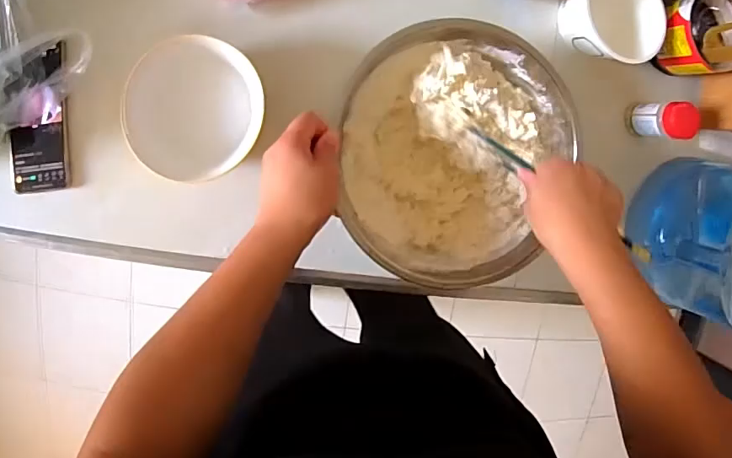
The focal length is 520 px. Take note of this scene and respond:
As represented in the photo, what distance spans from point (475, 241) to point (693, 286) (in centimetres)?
31.1

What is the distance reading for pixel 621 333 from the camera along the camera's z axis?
1.160 ft

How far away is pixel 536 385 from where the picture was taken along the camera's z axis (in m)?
1.583

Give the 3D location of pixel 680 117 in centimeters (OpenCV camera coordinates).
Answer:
(35.3, -12.4, 49.4)

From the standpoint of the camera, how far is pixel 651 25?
48.3 cm

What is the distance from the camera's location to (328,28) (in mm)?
507

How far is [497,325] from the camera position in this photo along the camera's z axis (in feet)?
4.896

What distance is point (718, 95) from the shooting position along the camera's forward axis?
1.859 feet

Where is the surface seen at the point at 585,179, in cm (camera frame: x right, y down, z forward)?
(18.9, -4.2, 41.6)

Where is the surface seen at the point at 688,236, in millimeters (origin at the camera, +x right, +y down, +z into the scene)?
(394, 11, 546)

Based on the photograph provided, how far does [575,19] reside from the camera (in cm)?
54.2

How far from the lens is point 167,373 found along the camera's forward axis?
30.1cm

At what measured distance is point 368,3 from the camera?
1.714ft
